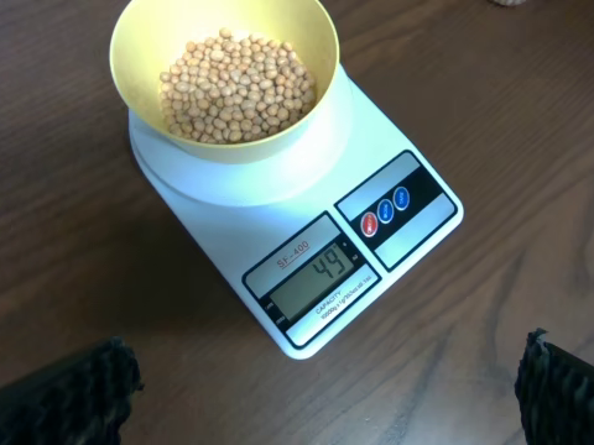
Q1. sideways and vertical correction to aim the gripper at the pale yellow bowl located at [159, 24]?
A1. left: 9.9 centimetres, up: 7.4 centimetres

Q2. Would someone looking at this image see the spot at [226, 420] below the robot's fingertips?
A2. yes

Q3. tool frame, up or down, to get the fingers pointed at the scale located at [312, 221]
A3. down

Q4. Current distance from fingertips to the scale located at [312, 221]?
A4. 16.0 centimetres

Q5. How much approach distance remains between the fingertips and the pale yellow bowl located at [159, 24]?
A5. 18.5 centimetres

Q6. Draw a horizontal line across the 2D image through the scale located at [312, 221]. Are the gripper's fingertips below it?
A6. yes

